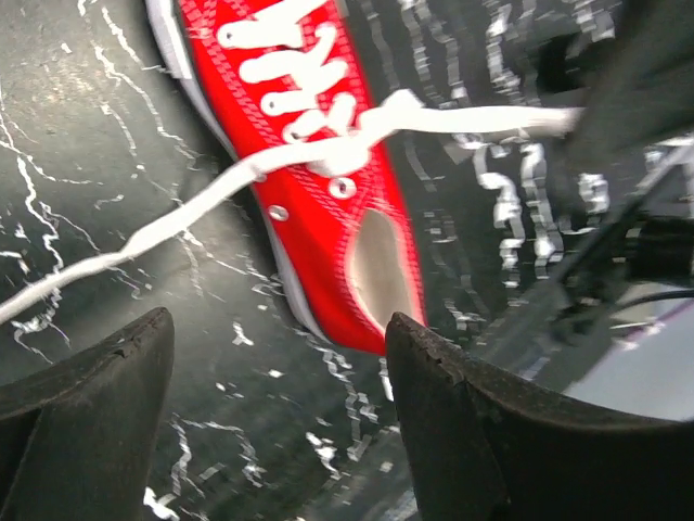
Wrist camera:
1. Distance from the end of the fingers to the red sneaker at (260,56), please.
5 in
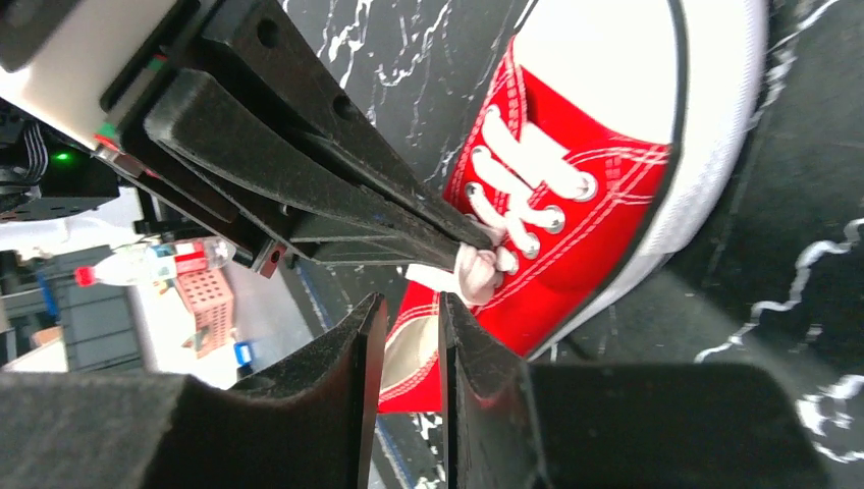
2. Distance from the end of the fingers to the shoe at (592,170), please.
3 in
